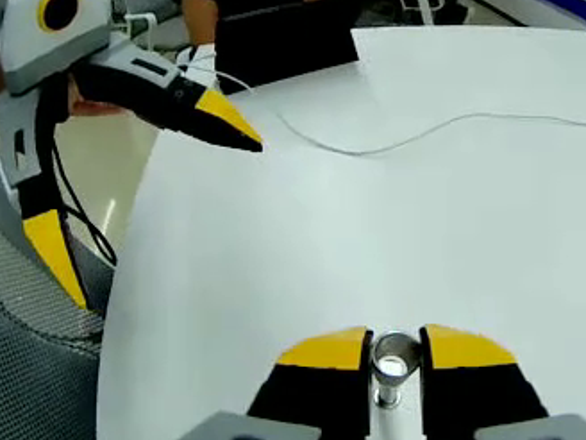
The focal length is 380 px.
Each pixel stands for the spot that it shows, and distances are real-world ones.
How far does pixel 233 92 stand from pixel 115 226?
121.8cm

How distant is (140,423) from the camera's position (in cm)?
22.4

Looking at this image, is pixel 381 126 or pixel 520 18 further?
pixel 520 18

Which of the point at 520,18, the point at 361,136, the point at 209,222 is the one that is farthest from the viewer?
the point at 520,18

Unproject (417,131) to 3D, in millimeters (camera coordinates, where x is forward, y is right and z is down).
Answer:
(412, 144, -103)

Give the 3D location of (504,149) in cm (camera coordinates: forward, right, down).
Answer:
(37.0, 23.7, -7.6)

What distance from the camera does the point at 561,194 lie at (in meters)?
0.309

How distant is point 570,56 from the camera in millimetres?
544

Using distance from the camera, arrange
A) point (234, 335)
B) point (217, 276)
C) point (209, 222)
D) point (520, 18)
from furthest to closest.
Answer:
point (520, 18), point (209, 222), point (217, 276), point (234, 335)

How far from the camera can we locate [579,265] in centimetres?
25.0

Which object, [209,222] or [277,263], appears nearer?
[277,263]

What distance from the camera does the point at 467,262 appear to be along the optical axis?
0.280 m

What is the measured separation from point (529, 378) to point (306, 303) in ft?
0.553

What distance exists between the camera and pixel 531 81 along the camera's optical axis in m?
0.479

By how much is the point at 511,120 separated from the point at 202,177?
0.383 metres

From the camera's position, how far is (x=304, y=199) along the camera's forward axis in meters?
0.357

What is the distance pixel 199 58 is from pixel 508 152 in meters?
0.557

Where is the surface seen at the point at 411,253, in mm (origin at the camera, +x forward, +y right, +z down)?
(296, 95, 28)

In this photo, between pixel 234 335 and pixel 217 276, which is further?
pixel 217 276

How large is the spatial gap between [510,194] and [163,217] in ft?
1.125

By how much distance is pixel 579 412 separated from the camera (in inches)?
6.86

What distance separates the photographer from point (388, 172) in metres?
0.368

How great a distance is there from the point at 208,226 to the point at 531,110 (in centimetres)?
43.6
